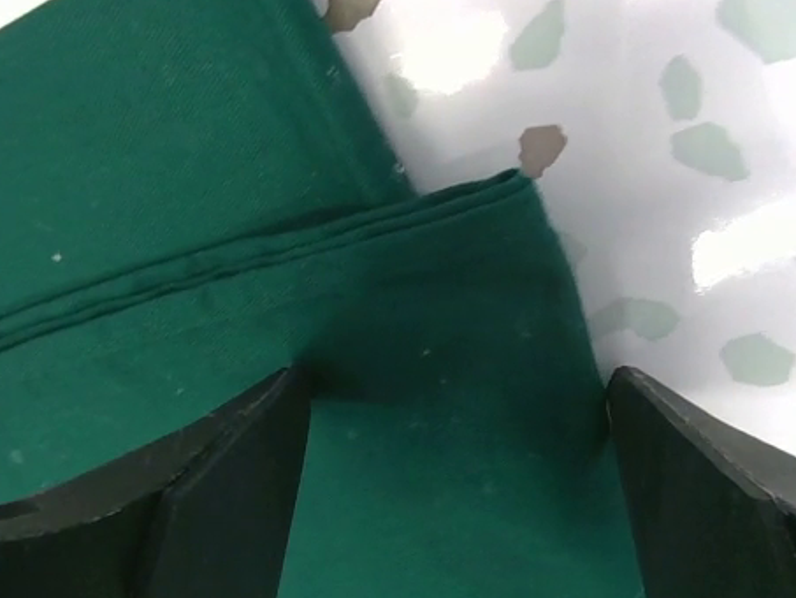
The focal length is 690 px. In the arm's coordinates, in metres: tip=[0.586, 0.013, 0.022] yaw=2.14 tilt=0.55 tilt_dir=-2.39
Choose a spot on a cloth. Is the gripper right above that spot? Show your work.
Cloth: at (153, 206)
Going straight down, the gripper lands at: (459, 384)
Gap right in the image ≈ -0.064 m
Gap up in the image ≈ 0.037 m
Image right, in the arm's axes = (cos(yaw), sin(yaw)) = (cos(2.14), sin(2.14)) = (-0.539, 0.842)
Image up, in the arm's axes = (-sin(yaw), cos(yaw)) = (-0.842, -0.539)
Move = gap right * image right + gap up * image up = -0.064 * (-0.539, 0.842) + 0.037 * (-0.842, -0.539) = (0.003, -0.074) m
New position = tip + move = (0.586, 0.013) + (0.003, -0.074) = (0.589, -0.061) m
Distance to move = sqrt(0.003^2 + (-0.074)^2) = 0.074 m
Lined up (within 0.02 m)? 0.074 >= 0.02, so no
